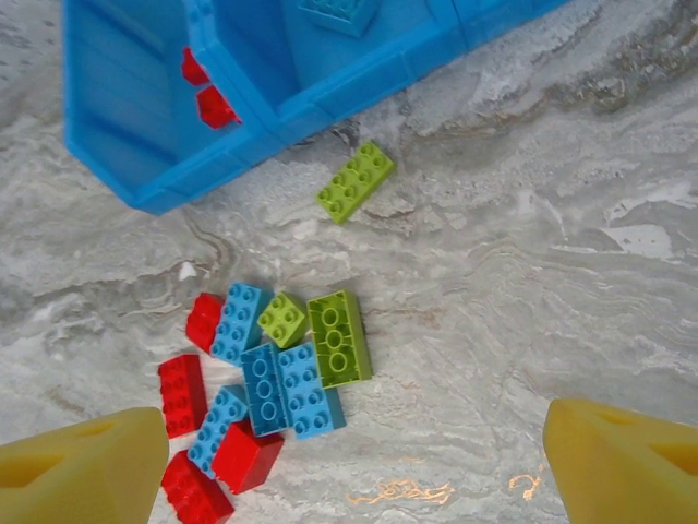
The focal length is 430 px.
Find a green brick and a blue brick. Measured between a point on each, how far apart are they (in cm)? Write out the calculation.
Green brick: at (369, 168), depth ≈ 32.7 cm
Blue brick: at (238, 333), depth ≈ 33.4 cm
Gap across the image ≈ 16.4 cm
Depth gap = 33.4 − 32.7 = 0.7 cm
Straight-line distance = √(gap across the image² + depth gap²) = √(16.4² + 0.7²) = 16.4 cm
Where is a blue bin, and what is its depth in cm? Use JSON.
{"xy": [291, 75], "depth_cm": 37.4}
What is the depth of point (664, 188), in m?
0.248
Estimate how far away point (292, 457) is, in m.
0.319
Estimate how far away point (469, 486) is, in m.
0.263
